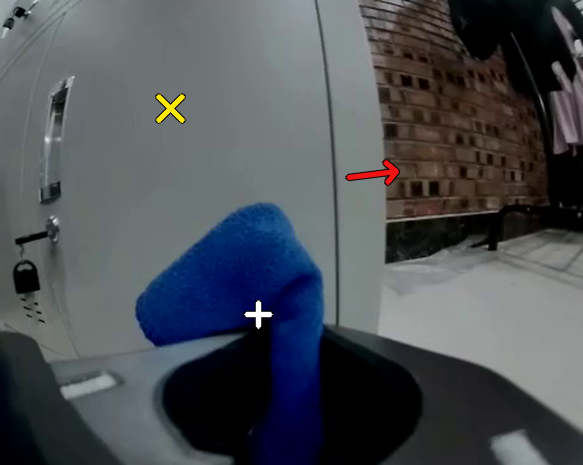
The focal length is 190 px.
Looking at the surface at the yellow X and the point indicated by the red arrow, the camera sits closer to the surface at the yellow X.
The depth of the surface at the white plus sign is 4 inches.
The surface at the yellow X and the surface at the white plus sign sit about 5 inches from each other.
